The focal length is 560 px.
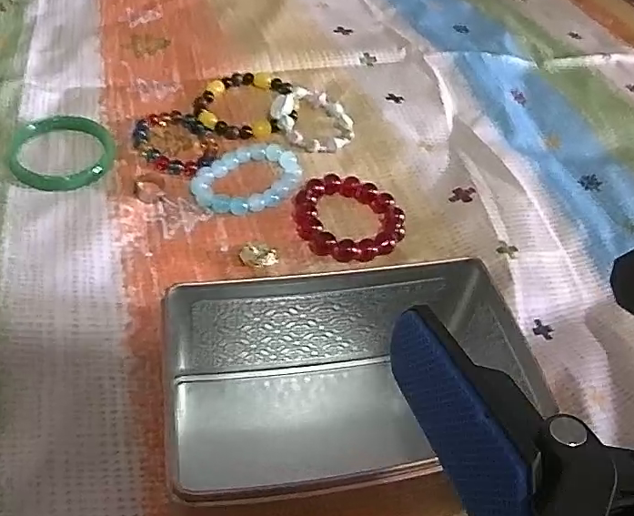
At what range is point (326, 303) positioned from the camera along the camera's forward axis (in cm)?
24.5

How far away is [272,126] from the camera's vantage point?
1.332 feet

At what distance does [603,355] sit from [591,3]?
675mm

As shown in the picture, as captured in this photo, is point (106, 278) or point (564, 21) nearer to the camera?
point (106, 278)

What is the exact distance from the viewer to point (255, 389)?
0.265 m

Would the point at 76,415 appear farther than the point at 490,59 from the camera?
No

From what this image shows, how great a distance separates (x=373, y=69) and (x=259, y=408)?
330 mm

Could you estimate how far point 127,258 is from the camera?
0.997 ft

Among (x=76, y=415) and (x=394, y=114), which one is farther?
(x=394, y=114)

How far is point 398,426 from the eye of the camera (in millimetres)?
267

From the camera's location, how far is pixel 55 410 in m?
0.233

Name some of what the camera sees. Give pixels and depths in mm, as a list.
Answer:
- open metal tin (337, 377): 277 mm

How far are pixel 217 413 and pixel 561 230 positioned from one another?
0.269m

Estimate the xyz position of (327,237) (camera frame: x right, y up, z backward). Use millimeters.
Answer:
(6, 12, -337)

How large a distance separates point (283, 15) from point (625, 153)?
14.36 inches

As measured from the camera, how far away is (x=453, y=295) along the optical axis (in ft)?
0.854

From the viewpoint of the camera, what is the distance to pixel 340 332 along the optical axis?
26.3 cm

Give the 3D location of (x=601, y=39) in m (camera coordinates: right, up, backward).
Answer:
(0.398, 0.258, -0.639)
